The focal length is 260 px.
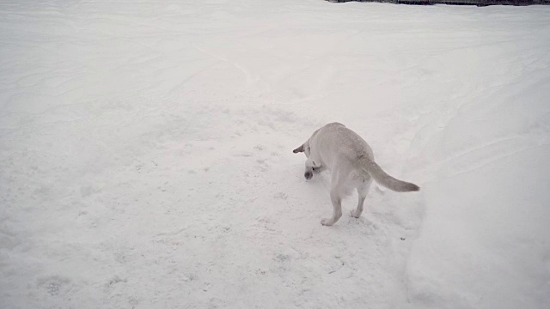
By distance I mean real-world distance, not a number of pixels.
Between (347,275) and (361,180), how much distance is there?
35.4 inches

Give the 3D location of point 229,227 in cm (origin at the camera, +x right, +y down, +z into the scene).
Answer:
(-49, 79, 285)

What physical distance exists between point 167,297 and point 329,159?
204 centimetres

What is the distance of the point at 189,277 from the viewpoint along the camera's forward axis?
2.38 meters

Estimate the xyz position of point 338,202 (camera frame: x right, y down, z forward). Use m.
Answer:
(0.66, 0.50, 2.75)

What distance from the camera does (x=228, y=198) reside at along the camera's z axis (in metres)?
3.18

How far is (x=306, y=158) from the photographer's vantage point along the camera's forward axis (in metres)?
4.05

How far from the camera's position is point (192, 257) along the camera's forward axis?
2.54 m

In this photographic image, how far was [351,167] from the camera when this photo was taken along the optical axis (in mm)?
2572

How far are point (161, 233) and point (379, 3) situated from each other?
1643cm

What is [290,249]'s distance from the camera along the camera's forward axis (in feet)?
8.76

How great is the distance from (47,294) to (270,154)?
2.74 meters

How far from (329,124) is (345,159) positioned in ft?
2.55

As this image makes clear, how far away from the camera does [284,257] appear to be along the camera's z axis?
259 centimetres

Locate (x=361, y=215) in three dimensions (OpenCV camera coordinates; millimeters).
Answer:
(980, 697, 2988)

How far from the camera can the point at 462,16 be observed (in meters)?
11.0

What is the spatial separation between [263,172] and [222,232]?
1059mm

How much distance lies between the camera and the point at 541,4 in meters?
13.6
